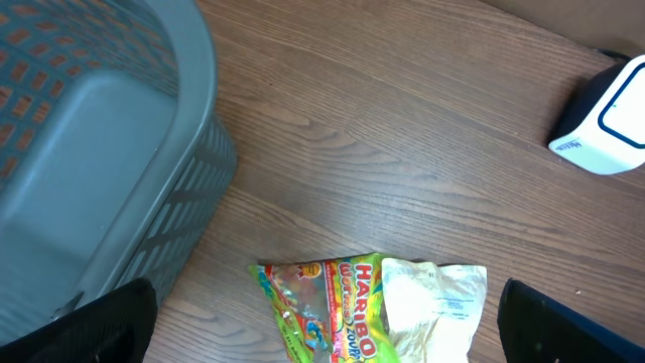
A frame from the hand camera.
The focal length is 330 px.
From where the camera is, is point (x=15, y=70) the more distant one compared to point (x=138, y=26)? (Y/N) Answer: Y
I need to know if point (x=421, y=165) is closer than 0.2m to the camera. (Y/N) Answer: N
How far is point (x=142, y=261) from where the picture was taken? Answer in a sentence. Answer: It's roughly 0.220m from the lens.
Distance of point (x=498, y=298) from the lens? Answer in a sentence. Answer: I'd say 0.088m.
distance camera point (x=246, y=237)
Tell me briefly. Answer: About 0.431m.
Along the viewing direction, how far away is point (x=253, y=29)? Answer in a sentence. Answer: The depth is 0.450m.
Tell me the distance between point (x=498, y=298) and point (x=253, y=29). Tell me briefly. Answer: ~0.460m
